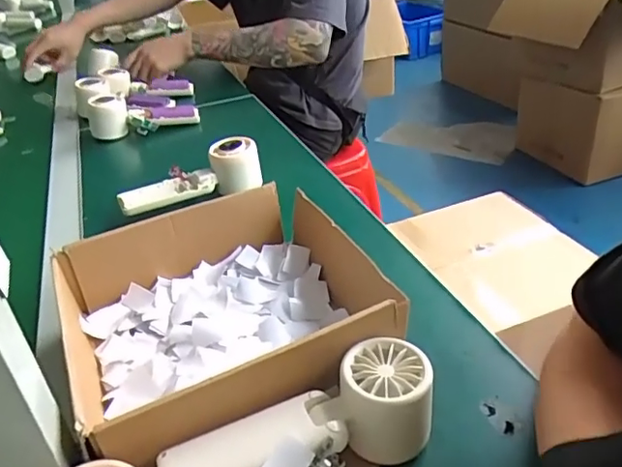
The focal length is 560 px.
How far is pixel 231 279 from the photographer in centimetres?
49.0

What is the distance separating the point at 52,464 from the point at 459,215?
1.118 meters

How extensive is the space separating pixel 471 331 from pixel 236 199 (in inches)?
8.93

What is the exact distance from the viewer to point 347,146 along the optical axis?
4.558ft

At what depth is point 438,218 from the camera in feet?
4.238

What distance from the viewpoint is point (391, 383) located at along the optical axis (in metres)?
0.334

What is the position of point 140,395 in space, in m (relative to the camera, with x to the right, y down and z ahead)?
(-0.116, 0.110, 0.379)

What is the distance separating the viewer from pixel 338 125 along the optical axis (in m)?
1.321

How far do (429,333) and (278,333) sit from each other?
0.384 ft

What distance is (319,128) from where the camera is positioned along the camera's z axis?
1.292m

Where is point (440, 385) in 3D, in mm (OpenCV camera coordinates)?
(91, 106, 396)

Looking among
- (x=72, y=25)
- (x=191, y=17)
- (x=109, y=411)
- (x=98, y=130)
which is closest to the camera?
(x=109, y=411)

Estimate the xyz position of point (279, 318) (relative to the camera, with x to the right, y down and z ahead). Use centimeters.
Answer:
(-2.6, 6.8, 44.9)

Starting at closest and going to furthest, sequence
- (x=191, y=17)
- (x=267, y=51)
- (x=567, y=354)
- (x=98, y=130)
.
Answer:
1. (x=567, y=354)
2. (x=98, y=130)
3. (x=267, y=51)
4. (x=191, y=17)

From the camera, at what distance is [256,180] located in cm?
65.5

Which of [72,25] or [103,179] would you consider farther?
[72,25]

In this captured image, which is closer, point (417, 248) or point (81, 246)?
point (81, 246)

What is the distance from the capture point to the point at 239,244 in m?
0.525

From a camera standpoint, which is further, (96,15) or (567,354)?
(96,15)

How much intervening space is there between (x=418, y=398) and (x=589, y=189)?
1.925 meters

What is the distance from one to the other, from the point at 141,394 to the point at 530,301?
0.985m

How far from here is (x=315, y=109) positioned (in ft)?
4.173

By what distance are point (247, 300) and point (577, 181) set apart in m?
1.900
